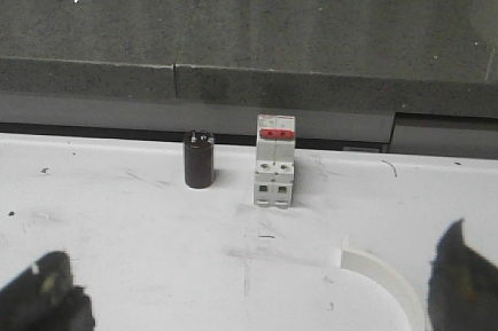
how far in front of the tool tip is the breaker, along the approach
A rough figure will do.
37 cm
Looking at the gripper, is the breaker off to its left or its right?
Right
